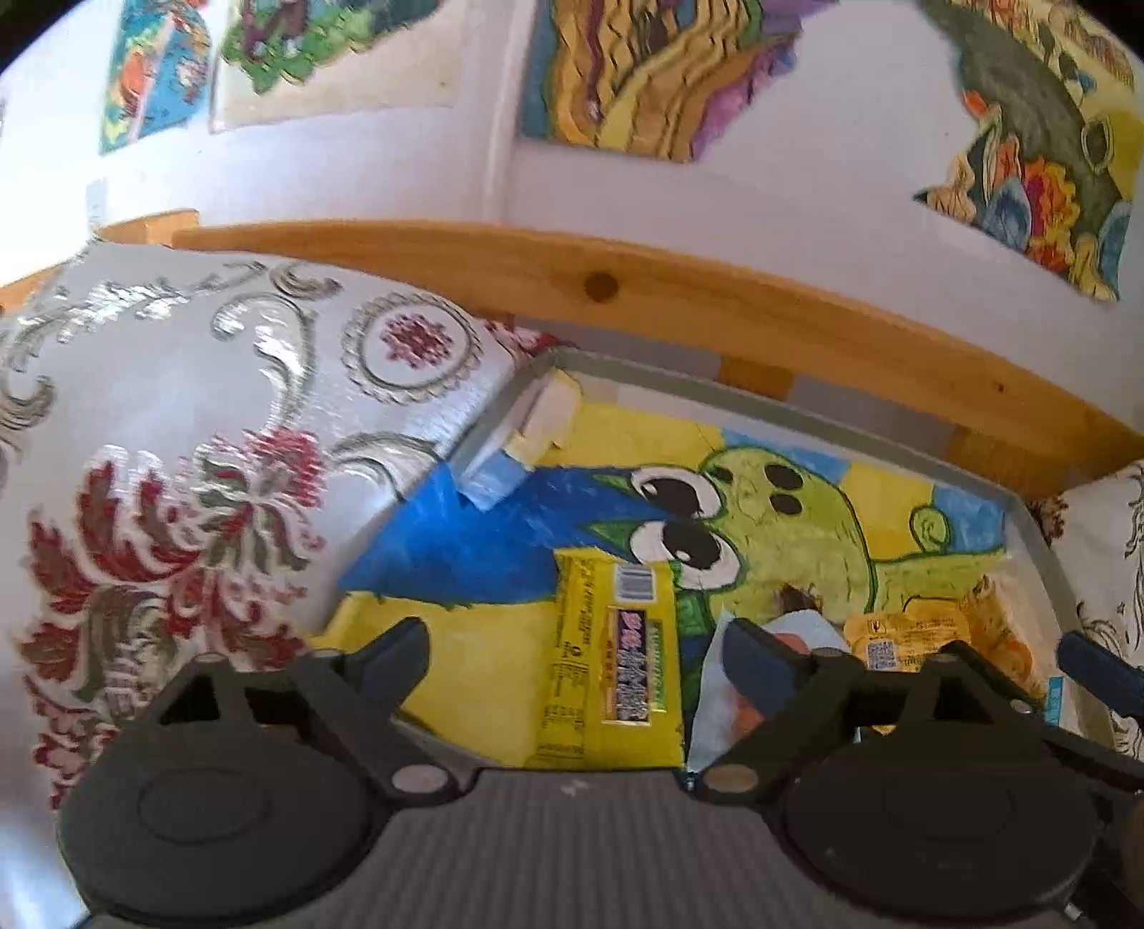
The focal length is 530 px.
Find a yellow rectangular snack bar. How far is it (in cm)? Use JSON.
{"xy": [613, 707], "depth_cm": 17.4}
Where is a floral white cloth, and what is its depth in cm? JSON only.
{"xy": [212, 427], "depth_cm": 18.2}
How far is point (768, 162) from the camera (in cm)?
29.4
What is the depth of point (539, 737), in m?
0.17
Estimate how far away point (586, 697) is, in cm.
17.6
